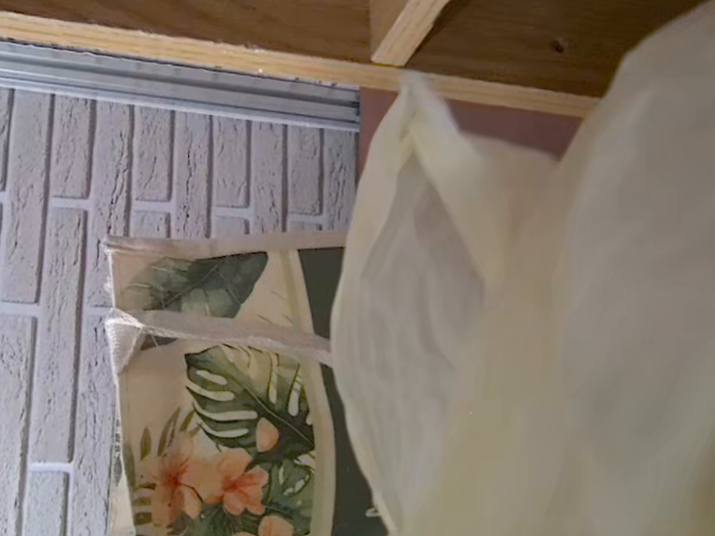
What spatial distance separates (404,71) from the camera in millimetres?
212

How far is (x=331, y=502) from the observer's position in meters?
0.313

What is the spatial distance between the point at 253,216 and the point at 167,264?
41.1cm

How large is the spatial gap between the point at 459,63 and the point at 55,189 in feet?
1.908

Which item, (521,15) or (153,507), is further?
(153,507)

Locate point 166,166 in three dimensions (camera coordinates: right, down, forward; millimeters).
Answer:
(-228, -112, 722)

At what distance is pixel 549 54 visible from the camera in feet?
0.764

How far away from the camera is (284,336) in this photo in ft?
1.065

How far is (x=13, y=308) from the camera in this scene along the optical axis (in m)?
0.621

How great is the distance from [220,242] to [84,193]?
39.6 cm

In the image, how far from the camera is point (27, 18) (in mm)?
173

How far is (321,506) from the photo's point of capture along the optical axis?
1.025 ft

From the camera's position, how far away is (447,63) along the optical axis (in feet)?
0.714

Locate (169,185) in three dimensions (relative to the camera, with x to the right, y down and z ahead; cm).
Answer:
(-22.3, -9.0, 71.8)

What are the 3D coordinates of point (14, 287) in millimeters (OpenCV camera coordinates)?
(-372, 18, 626)

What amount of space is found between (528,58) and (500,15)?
17 millimetres

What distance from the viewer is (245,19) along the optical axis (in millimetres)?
197

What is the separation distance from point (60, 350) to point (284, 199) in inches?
12.19

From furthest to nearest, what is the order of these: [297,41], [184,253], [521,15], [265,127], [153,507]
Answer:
[265,127]
[184,253]
[153,507]
[521,15]
[297,41]

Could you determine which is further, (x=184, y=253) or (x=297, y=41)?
(x=184, y=253)

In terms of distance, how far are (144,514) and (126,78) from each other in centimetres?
56.5

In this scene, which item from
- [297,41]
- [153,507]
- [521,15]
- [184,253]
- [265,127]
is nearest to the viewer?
[297,41]
